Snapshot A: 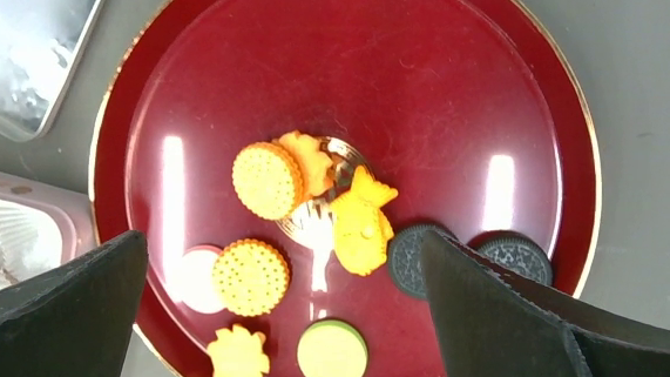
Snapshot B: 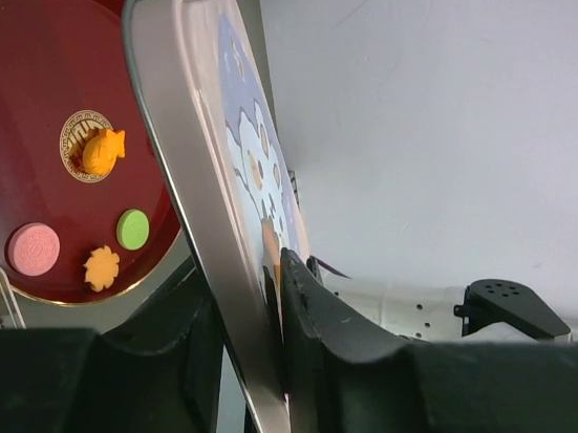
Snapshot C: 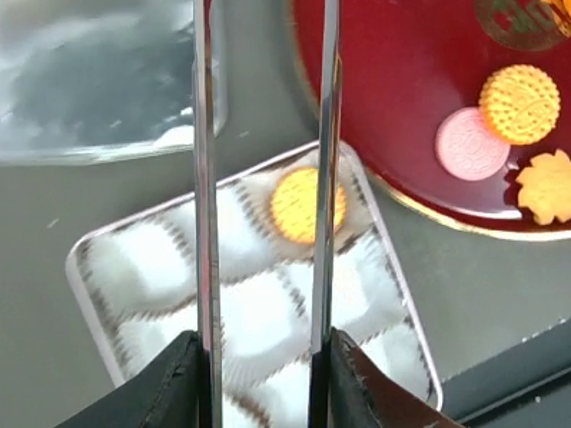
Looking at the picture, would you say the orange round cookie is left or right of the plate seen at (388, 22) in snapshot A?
left
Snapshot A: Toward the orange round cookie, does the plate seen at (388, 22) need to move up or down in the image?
down
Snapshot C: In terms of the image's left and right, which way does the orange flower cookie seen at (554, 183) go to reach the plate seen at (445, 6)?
left
